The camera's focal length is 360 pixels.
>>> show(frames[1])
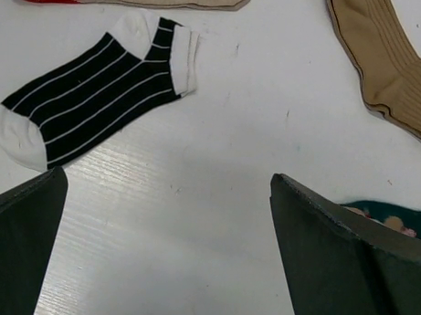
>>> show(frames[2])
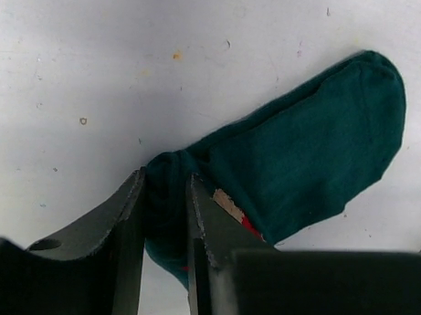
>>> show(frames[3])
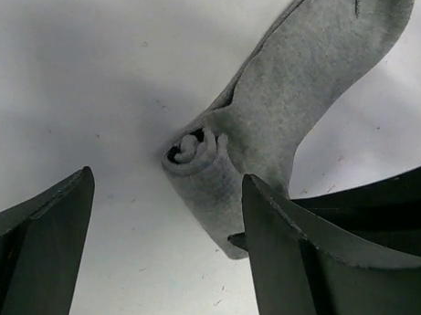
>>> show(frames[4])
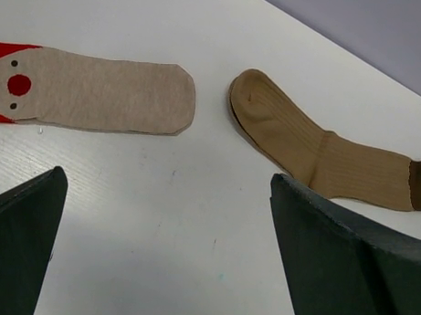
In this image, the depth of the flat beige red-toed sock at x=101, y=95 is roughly 36 centimetres.
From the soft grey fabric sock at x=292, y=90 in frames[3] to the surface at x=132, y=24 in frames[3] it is 11 centimetres.
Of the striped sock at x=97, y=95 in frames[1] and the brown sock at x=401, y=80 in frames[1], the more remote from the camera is the brown sock.
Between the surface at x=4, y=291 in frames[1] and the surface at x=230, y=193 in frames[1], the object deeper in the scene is the surface at x=230, y=193 in frames[1].
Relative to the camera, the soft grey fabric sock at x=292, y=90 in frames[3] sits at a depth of 22 centimetres.
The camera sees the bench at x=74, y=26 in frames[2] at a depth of 11 centimetres.
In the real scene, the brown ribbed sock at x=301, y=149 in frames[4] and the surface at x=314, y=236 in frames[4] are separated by 35 centimetres, point to point.
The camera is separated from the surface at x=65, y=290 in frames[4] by 33 centimetres.
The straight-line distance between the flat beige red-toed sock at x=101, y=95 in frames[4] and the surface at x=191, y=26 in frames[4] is 14 centimetres.
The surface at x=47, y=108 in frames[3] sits 15 centimetres from the camera.
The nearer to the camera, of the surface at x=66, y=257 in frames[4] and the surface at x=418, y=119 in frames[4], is the surface at x=66, y=257 in frames[4].
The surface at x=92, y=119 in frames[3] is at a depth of 16 centimetres.
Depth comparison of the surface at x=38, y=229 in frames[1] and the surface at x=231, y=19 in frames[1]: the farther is the surface at x=231, y=19 in frames[1].
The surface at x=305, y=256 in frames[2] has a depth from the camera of 3 centimetres.
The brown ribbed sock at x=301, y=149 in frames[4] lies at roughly 44 centimetres from the camera.
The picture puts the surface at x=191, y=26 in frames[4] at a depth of 42 centimetres.
